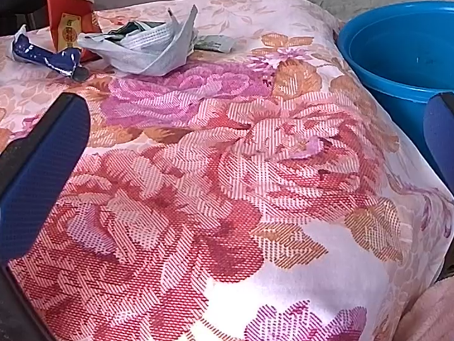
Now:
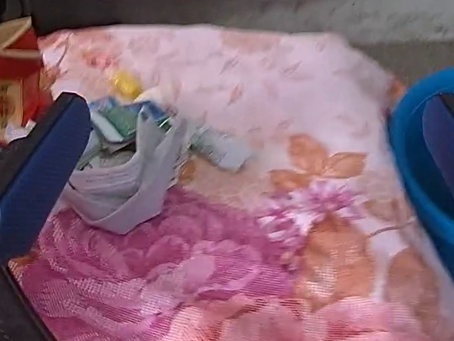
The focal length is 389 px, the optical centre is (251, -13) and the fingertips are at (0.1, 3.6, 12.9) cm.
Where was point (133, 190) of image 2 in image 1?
[169, 41]
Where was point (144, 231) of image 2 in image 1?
[175, 76]
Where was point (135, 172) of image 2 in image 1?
[169, 30]
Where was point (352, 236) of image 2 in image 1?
[306, 66]
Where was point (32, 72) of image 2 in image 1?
[87, 13]
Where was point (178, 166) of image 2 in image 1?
[192, 43]
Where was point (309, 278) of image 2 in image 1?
[281, 86]
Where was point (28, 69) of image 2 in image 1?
[85, 10]
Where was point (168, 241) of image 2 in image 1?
[191, 78]
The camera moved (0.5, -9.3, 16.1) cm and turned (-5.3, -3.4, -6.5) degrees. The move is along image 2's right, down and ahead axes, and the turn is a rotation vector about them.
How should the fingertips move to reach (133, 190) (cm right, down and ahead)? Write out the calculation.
In image 1: (169, 41)
Lens distortion: too large to triangulate
Estimated depth ≈ 17.2 cm
Right of the camera ≈ -6.0 cm
Down from the camera ≈ 10.3 cm
Offset = (right, down, depth) - fingertips = (-6.0, 10.3, 17.2) - (0.1, 3.6, 12.9) = (-6.1, 6.7, 4.3) cm
Would closing now pinch that exact spot? no
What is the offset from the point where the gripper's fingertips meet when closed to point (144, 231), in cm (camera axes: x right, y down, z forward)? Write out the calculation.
In image 1: (175, 76)
Lens distortion: too large to triangulate
Estimated depth ≈ 17.7 cm
Right of the camera ≈ -5.9 cm
Down from the camera ≈ 13.4 cm
Offset = (right, down, depth) - fingertips = (-5.9, 13.4, 17.7) - (0.1, 3.6, 12.9) = (-6.0, 9.8, 4.8) cm
Would closing now pinch that exact spot? no
